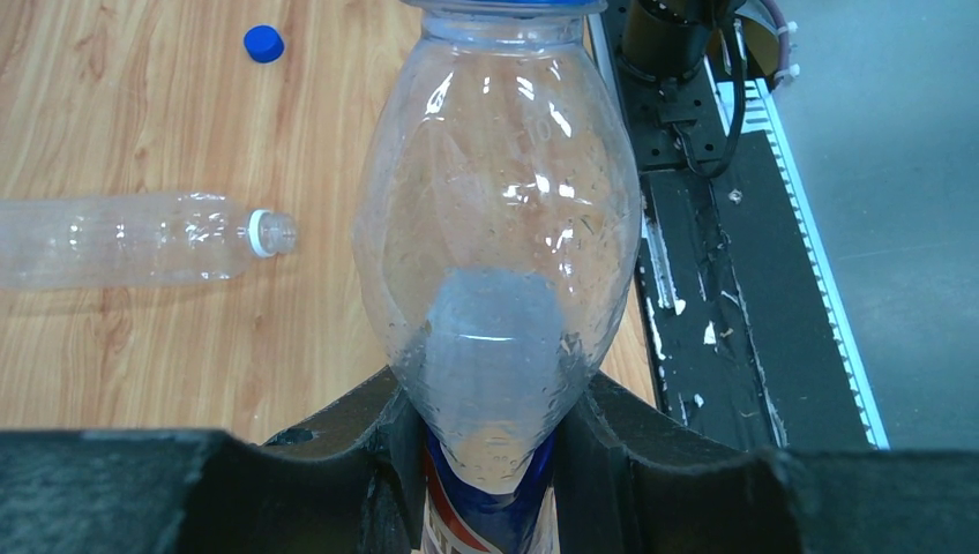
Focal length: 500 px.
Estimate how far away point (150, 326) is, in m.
0.344
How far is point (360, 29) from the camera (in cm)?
42.7
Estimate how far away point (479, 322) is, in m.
0.077
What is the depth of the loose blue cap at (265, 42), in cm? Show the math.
Real size ≈ 3.1 cm
Edge pixels: (247, 52), (281, 35)
Apparent size = √((281 - 247)² + (52 - 35)²) = 38 px
Depth = focal length · real size / apparent size = 500 · 3.1 / 38 = 40.8 cm
